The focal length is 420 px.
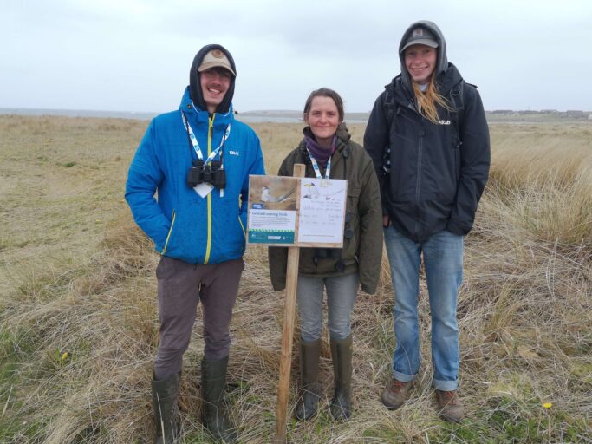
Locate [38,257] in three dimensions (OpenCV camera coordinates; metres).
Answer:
(-3.30, 0.45, 5.52)

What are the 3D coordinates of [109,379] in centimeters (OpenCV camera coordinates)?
(-131, 111, 302)

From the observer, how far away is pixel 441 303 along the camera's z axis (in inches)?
108

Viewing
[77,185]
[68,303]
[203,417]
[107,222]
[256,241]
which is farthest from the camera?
[77,185]

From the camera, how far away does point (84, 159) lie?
48.9 feet

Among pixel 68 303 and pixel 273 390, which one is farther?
pixel 68 303

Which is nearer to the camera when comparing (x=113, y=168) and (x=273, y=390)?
(x=273, y=390)

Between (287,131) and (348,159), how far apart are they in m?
29.5

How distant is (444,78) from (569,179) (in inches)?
187

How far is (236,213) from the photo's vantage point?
253 cm

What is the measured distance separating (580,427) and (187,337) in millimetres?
2471

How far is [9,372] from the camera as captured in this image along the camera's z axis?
11.6 feet

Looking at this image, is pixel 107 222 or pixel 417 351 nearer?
pixel 417 351

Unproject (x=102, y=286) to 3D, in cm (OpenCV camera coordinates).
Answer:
(-207, 69, 460)

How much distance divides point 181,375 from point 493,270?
315 centimetres

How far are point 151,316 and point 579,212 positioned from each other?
4366 mm

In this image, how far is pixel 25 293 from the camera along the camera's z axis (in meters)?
4.50

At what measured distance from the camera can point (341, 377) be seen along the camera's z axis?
112 inches

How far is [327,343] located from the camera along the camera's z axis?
3.31 m

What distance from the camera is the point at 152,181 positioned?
2.43 m

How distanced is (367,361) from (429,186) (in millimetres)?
1549

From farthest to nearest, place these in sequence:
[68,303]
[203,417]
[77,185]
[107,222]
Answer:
[77,185] → [107,222] → [68,303] → [203,417]

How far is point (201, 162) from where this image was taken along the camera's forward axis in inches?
93.9
